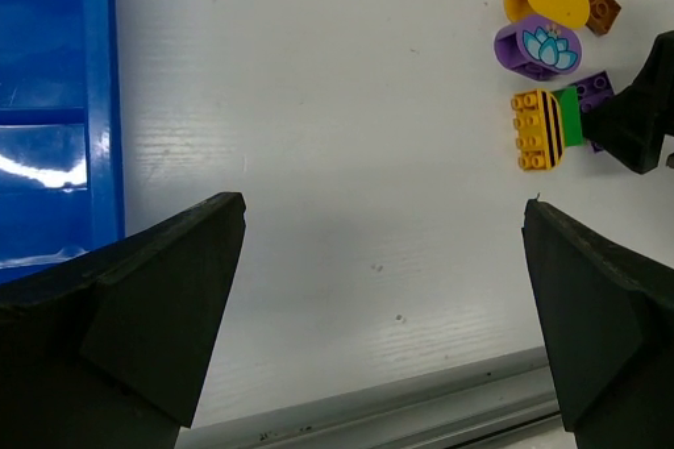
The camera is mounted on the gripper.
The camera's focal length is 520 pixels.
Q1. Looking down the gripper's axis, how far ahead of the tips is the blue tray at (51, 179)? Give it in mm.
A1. roughly 85 millimetres

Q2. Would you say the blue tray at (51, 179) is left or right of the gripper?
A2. left

